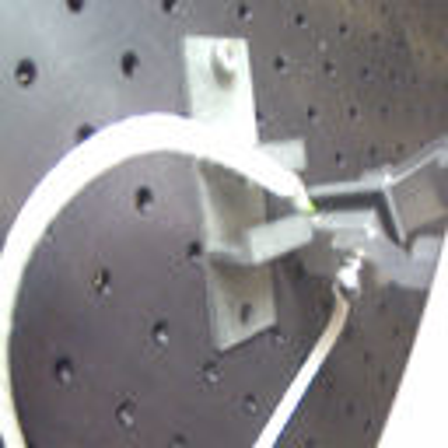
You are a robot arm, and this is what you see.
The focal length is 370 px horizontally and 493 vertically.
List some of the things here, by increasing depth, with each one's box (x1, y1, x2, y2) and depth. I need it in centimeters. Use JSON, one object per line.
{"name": "gray metal bracket", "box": [182, 38, 312, 350], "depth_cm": 12.5}
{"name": "silver screw", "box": [210, 42, 238, 80], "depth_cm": 12.6}

